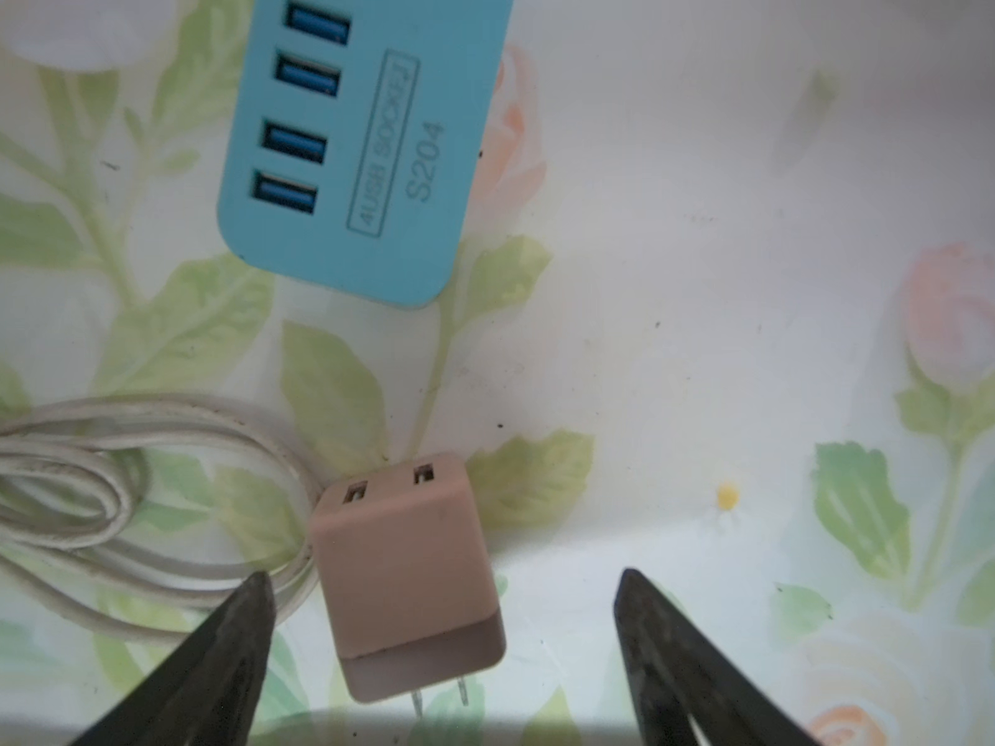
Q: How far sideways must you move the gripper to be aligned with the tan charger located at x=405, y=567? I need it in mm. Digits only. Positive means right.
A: -11
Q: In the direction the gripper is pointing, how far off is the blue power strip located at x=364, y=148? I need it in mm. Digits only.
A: 32
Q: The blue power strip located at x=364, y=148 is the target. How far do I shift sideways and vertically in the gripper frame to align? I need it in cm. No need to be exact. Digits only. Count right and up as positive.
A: -2, 9
